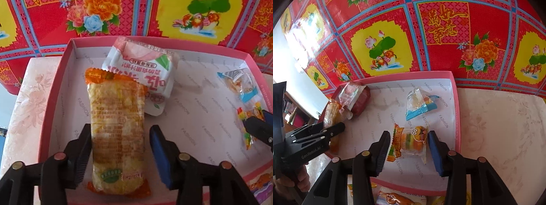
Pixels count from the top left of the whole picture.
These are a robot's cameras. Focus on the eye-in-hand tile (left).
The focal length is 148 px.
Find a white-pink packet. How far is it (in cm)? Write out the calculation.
Position in the image: (143, 75)
Edges: (106, 56), (172, 88)
Size in pixels = √((172 − 106)² + (88 − 56)²) = 73 px
Physical size ≈ 6.9 cm
Distance = focal length × physical size / size in pixels = 148 × 6.9 / 73 = 14.0 cm
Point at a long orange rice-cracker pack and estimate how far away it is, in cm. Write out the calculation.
Position in the image: (117, 135)
Edges: (90, 131), (144, 131)
Size in pixels = 144 − 90 = 54 px
Physical size ≈ 3.9 cm
Distance = focal length × physical size / size in pixels = 148 × 3.9 / 54 = 10.7 cm
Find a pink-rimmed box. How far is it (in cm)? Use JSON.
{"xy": [54, 94], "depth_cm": 12.7}
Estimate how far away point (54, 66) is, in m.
0.18
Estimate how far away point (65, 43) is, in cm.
18.2
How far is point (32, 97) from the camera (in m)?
0.15
